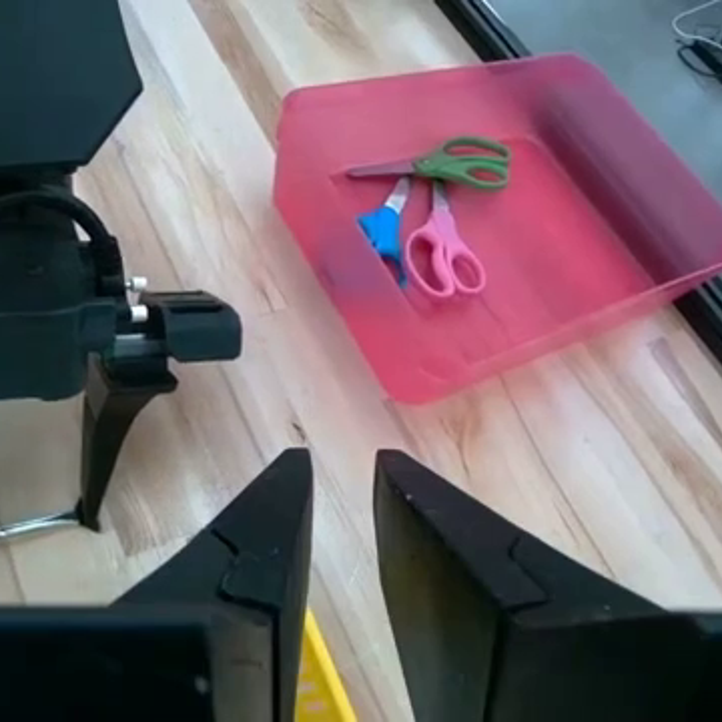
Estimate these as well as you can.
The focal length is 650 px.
Is the pink-handled scissors beyond where the jaws end up after a 100 mm advance along their pointing direction? -> yes
Is the pink plastic tray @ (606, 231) beyond where the jaws end up after a 680 mm advance along their pointing direction? -> no
For the next grasp on the pink-handled scissors, shift left or shift right? Reply in plain English. -> Right, judging by the image.
Say whether the arm needs to shift left or right to align with the pink plastic tray. Reply in plain English. -> Easy: right.
